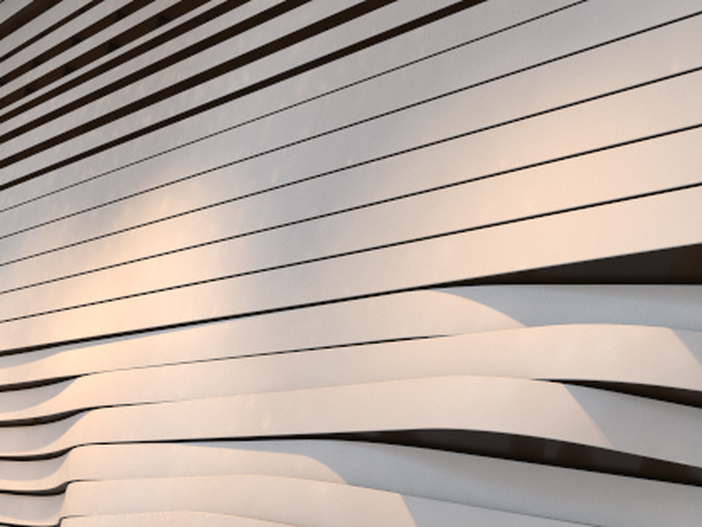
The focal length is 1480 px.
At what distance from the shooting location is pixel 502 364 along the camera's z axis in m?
4.66

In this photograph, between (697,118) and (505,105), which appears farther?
(505,105)

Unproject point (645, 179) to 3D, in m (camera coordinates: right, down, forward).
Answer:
(0.84, -0.23, 4.44)

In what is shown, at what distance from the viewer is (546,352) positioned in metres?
4.52

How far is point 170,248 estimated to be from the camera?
686 cm

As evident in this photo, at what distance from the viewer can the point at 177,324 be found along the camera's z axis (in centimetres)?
660

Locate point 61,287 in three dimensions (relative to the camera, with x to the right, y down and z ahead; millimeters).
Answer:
(-1506, 118, 7777)

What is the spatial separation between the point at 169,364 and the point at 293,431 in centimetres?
134

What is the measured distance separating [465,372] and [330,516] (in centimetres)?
66

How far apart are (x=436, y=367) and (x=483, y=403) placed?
1.37 ft

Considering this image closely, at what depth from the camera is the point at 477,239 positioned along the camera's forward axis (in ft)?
16.4

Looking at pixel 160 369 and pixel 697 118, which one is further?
pixel 160 369

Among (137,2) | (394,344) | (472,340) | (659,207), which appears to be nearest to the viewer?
(659,207)

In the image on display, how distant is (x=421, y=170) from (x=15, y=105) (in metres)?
4.65

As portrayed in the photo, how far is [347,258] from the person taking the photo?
18.4ft

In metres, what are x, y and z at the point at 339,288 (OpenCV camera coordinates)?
(-0.04, 0.09, 5.58)

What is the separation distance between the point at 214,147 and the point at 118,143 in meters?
1.22

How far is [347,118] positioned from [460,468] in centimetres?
166

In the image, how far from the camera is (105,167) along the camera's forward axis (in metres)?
7.81

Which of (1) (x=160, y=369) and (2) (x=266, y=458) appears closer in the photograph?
(2) (x=266, y=458)

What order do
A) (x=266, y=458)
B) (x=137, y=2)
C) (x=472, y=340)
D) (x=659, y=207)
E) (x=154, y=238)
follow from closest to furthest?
(x=659, y=207) < (x=472, y=340) < (x=266, y=458) < (x=154, y=238) < (x=137, y=2)

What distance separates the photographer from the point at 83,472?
6.85 m

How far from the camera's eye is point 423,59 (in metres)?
5.68
